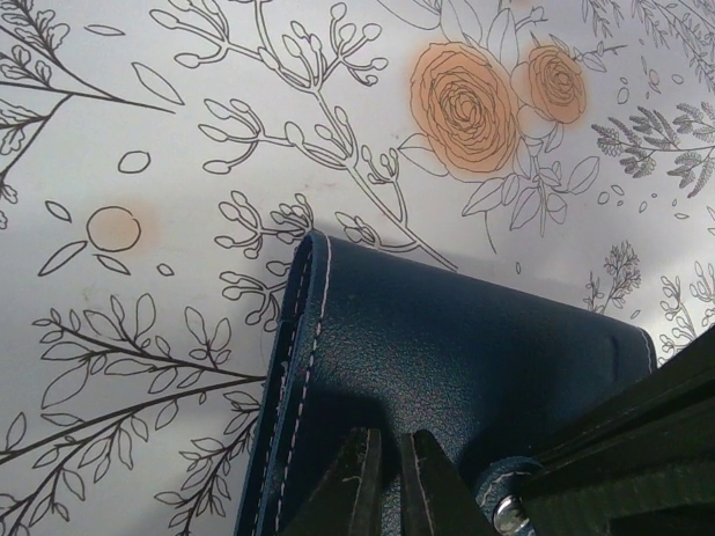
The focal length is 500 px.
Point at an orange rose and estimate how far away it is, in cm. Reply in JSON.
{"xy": [465, 93], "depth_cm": 14.1}
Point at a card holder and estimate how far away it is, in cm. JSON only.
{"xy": [446, 347], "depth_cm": 10.8}
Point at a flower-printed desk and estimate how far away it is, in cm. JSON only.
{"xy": [122, 139], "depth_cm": 9.7}
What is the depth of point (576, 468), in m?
0.096
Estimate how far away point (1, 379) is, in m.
0.083
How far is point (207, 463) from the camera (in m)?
0.098
